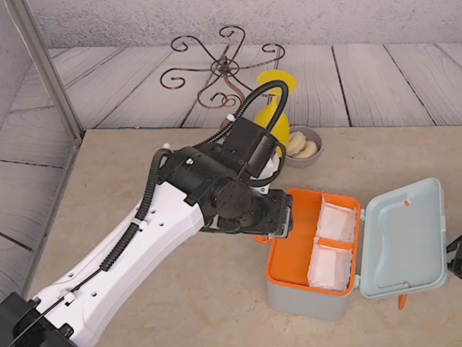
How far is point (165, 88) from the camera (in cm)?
86.0
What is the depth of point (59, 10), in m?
1.008
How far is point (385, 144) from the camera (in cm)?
121.0
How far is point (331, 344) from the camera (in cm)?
87.6
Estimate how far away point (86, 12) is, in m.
1.017
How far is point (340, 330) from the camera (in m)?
0.893
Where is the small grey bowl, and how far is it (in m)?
(311, 135), 1.141 m
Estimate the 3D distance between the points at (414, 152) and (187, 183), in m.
0.815
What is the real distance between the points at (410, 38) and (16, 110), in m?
0.889
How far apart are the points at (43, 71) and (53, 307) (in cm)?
81.6
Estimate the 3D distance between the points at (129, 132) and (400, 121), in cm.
73.2
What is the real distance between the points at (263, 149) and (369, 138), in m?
0.685
